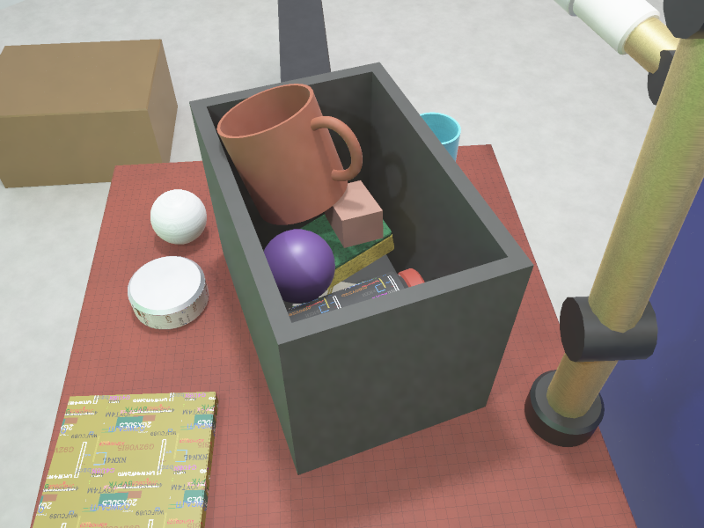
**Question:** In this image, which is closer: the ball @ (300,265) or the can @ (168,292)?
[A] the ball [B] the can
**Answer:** [A]

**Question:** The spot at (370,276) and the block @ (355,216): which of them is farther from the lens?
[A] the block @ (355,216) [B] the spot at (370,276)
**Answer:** [B]

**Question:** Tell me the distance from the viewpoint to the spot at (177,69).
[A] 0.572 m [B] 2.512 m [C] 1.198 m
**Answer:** [B]

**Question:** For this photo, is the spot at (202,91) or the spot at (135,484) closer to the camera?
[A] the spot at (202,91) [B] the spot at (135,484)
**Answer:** [B]

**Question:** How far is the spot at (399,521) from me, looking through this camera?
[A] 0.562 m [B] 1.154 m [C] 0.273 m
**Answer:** [A]

